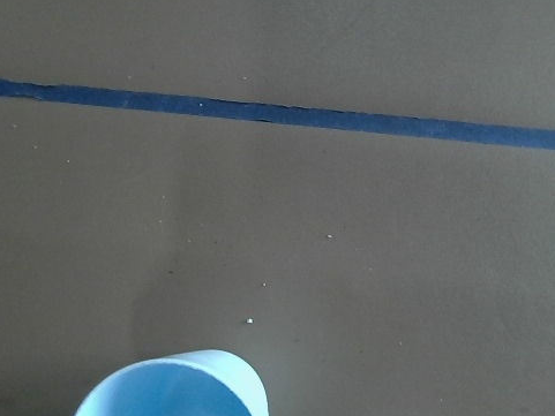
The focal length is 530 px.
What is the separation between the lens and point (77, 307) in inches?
11.34

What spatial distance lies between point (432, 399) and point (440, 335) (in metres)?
0.033

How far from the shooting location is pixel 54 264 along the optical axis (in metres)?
0.291

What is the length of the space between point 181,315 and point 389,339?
0.110 meters

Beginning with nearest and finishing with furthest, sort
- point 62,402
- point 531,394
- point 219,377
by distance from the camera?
point 219,377 < point 531,394 < point 62,402

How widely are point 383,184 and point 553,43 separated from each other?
115 mm

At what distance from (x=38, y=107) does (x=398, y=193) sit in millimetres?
201

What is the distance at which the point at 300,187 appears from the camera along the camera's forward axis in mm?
283

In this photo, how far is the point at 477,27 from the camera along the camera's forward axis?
28.2 cm

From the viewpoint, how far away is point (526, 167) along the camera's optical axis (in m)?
0.273

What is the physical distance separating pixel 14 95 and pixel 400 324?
0.800 feet

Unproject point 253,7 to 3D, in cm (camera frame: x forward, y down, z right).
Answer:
(29.4, -10.8, -1.3)

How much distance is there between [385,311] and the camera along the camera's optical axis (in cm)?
27.3

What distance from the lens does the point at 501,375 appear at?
266 millimetres

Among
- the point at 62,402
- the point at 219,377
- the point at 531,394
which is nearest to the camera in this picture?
the point at 219,377

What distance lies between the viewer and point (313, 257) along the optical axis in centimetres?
27.9

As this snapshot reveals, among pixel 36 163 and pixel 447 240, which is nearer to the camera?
pixel 447 240

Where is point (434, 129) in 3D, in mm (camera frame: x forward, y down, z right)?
(279, -41, 82)

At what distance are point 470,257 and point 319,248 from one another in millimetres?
78

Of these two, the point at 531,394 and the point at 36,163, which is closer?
the point at 531,394

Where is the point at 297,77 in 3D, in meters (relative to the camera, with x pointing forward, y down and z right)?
(0.288, -0.070, 0.011)

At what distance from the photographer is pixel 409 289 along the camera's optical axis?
27.3 centimetres

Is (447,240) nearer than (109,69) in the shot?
Yes
